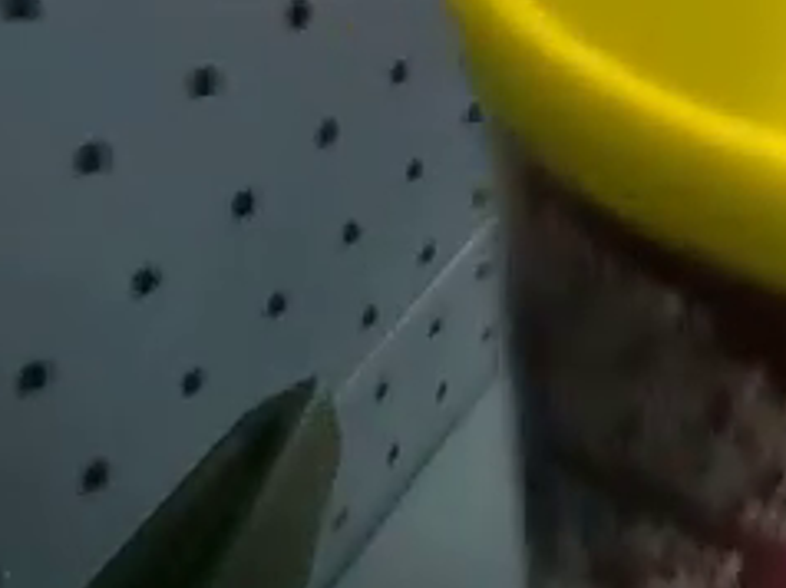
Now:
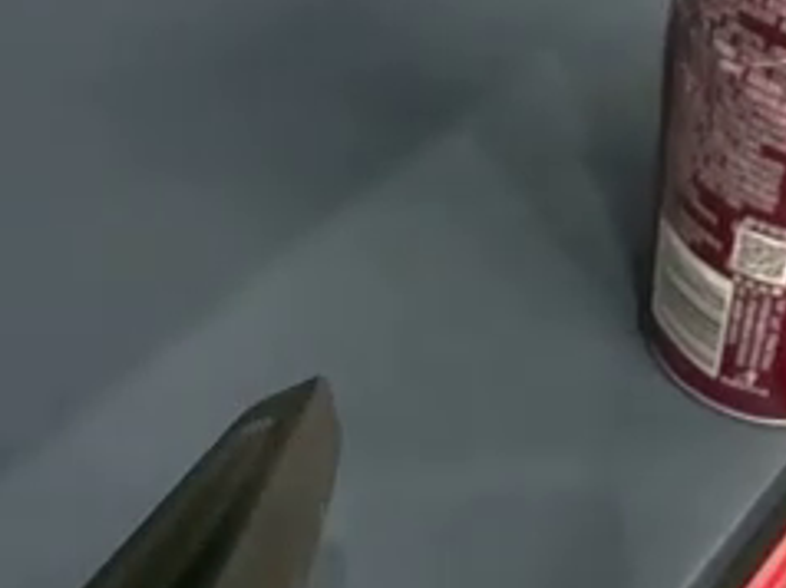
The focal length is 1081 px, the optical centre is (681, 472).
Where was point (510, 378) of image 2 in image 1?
out of view
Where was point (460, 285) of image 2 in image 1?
out of view
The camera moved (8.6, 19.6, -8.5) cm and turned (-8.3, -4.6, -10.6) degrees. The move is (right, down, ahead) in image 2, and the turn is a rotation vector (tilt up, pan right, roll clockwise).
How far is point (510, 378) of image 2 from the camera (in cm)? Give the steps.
In image 1: out of view, so can't triangulate
Depth by eye ≈ 25.3 cm
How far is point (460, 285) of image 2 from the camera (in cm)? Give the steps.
In image 1: out of view, so can't triangulate
Depth by eye ≈ 26.7 cm
